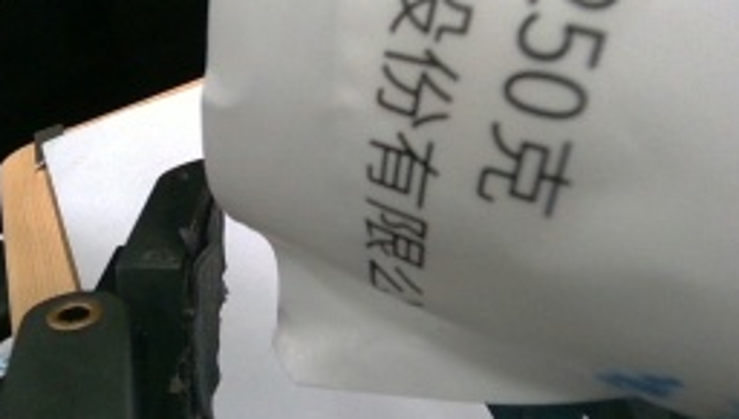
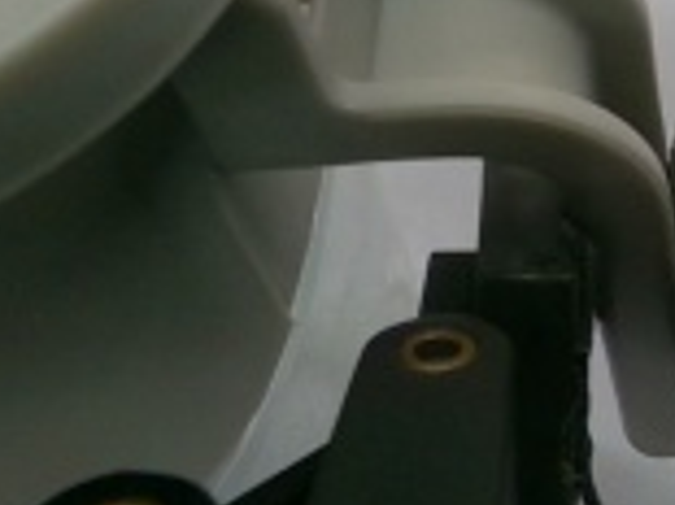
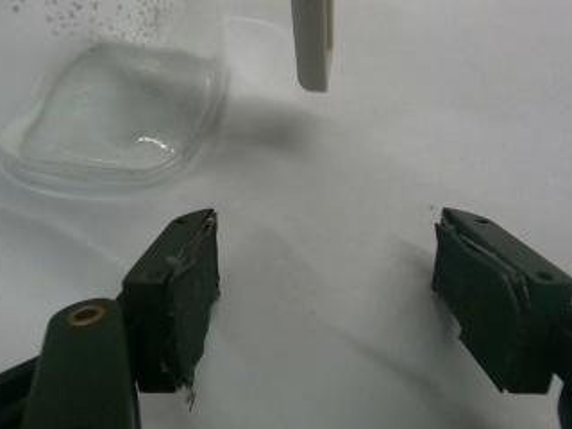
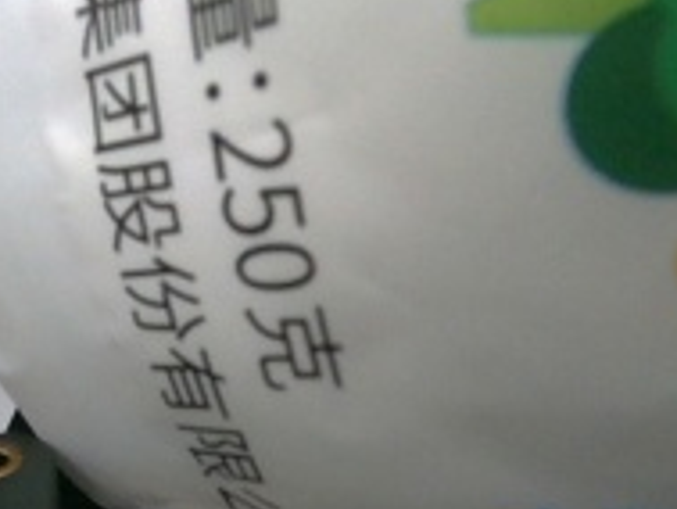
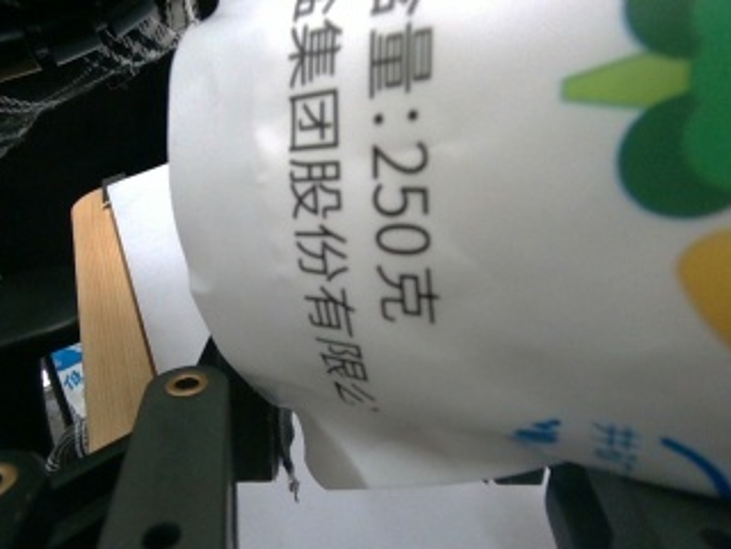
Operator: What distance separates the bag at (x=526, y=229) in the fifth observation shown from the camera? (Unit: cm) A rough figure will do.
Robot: 5cm.
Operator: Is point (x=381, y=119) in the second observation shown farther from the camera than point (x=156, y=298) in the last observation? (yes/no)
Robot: No.
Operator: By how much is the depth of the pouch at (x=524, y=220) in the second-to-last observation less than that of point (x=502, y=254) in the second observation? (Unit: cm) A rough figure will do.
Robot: 3cm.
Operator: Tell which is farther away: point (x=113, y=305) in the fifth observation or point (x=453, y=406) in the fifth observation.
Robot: Point (x=113, y=305) in the fifth observation.
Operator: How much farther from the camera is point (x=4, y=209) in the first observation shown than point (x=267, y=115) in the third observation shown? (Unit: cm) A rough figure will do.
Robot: 22cm.
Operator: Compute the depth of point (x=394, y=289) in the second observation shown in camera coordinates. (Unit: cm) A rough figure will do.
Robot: 18cm.
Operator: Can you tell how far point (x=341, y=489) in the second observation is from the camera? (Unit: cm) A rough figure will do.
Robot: 6cm.
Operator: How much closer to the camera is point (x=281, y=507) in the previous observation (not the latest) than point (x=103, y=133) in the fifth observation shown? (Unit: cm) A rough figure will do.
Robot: 93cm.
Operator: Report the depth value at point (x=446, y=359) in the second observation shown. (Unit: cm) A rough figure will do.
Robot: 8cm.
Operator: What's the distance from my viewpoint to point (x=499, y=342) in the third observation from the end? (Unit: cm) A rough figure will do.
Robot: 7cm.
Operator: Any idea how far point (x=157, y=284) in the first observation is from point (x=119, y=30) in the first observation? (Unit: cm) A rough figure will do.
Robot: 114cm.
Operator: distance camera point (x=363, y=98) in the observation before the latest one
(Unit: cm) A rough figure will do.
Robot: 5cm.
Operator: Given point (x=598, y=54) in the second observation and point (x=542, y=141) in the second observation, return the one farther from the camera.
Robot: Point (x=598, y=54) in the second observation.
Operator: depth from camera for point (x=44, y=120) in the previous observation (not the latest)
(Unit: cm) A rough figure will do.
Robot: 6cm.
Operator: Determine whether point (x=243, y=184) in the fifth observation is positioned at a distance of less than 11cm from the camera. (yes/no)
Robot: Yes.
